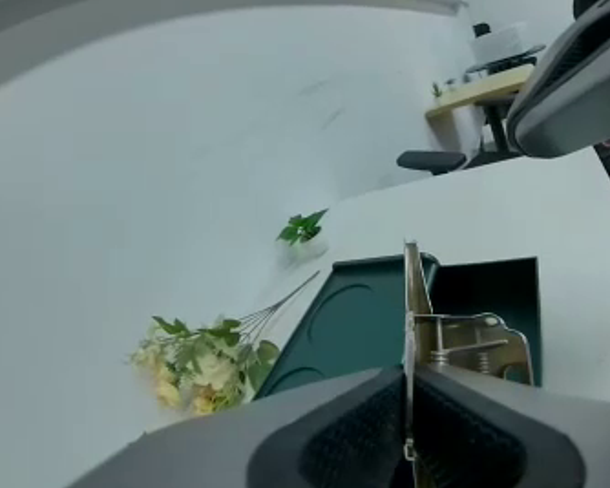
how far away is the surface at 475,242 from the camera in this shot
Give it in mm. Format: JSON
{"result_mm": 318}
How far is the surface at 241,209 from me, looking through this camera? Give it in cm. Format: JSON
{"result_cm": 57.0}
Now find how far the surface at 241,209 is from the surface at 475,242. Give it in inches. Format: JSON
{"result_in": 17.2}
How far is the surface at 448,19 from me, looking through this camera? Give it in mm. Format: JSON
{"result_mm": 1921}
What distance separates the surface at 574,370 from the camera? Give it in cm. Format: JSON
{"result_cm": 13.9}
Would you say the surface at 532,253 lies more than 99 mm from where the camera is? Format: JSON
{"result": true}
